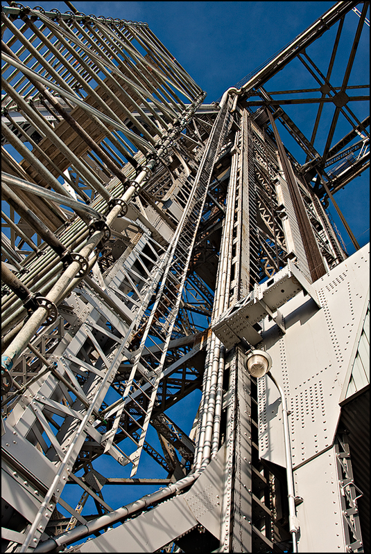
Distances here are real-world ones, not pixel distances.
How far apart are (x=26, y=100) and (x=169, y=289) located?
6134mm

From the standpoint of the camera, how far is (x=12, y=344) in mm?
3885

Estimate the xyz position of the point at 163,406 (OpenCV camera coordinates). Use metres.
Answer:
(-0.61, 3.55, 12.12)

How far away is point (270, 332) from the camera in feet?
29.7

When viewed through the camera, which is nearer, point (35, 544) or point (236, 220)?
point (35, 544)

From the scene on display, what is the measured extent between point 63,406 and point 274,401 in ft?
11.3

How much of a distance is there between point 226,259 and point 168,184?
6246 millimetres

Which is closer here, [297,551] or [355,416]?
[297,551]

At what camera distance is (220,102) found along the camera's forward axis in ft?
83.5

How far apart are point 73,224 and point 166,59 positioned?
15.6 metres

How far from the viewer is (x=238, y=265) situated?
12.1 meters

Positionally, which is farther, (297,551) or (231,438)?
(231,438)

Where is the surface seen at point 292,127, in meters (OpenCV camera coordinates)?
(7.33, -10.25, 30.27)

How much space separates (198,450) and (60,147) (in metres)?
5.21

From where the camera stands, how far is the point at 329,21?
2298 centimetres

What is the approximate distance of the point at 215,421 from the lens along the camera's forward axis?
773 cm

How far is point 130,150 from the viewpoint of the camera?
11.9 meters

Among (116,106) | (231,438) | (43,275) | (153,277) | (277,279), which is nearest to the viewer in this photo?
(43,275)

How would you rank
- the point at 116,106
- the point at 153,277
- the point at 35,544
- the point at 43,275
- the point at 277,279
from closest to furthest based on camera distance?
the point at 35,544
the point at 43,275
the point at 277,279
the point at 153,277
the point at 116,106

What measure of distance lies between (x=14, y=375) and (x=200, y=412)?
3.81 meters

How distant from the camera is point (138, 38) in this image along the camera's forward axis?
17469mm

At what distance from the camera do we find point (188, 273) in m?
17.8

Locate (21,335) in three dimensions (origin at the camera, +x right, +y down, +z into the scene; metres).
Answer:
(-1.46, 0.52, 3.93)
